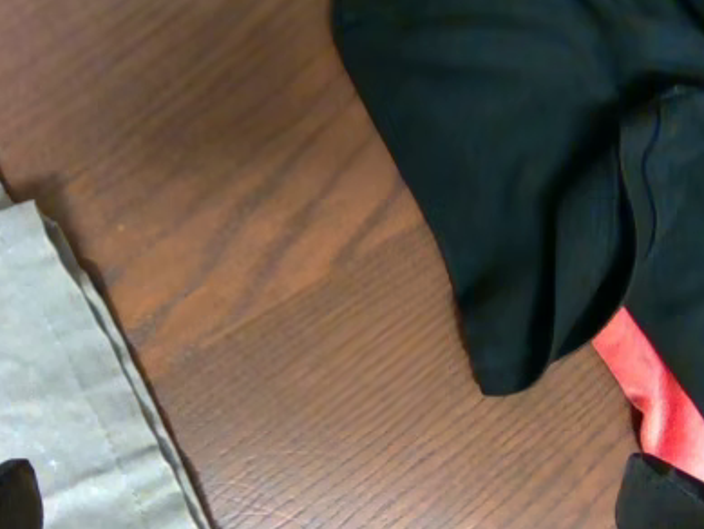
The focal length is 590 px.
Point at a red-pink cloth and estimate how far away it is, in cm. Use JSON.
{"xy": [677, 439], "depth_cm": 25.0}
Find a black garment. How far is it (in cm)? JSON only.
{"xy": [641, 118], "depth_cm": 23.6}
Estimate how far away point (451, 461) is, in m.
0.247
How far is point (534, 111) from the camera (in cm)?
25.4
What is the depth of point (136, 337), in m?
0.239
